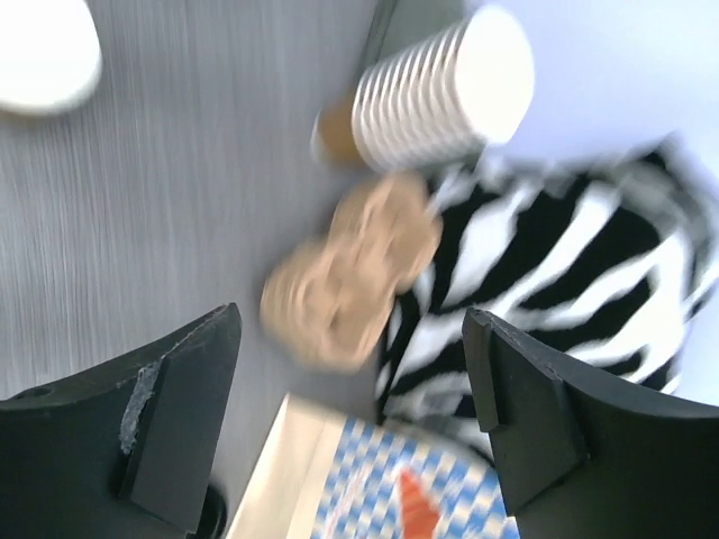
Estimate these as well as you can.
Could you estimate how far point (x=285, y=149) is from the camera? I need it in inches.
18.8 in.
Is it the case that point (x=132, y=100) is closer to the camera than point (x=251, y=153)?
Yes.
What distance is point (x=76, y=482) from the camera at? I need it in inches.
2.6 in.
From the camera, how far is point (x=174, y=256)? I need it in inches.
15.6 in.
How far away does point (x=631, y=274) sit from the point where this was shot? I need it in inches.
18.1 in.
